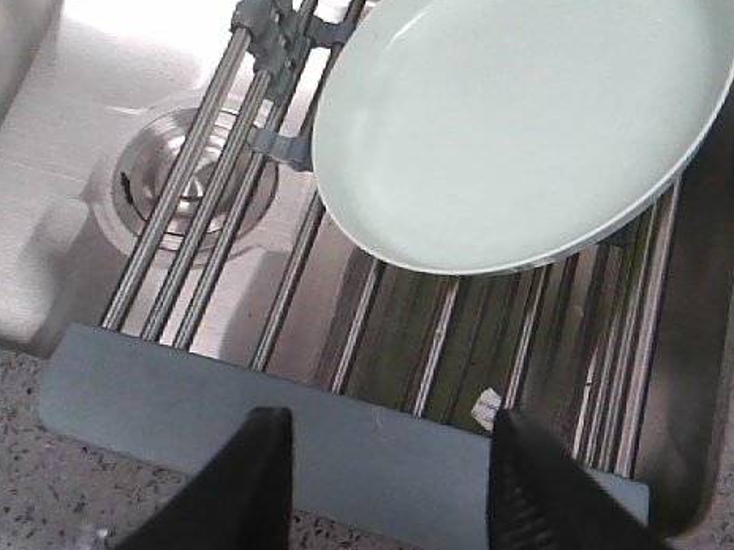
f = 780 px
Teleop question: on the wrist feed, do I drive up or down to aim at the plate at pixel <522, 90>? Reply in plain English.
Up, as the camera sees it.
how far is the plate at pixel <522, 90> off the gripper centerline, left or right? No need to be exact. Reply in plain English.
6 centimeters to the right.
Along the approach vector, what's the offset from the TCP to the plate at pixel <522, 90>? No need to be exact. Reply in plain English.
Still 25 centimeters.
